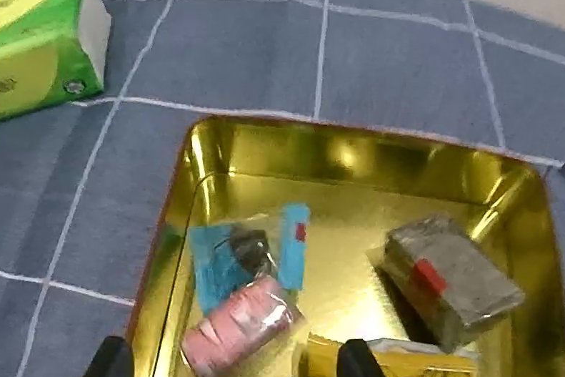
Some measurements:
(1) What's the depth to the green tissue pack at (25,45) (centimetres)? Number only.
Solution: 22.5
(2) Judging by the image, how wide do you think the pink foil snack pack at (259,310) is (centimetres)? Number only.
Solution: 2.3
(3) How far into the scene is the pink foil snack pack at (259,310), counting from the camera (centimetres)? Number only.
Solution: 17.1
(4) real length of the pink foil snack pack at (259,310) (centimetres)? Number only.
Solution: 4.8
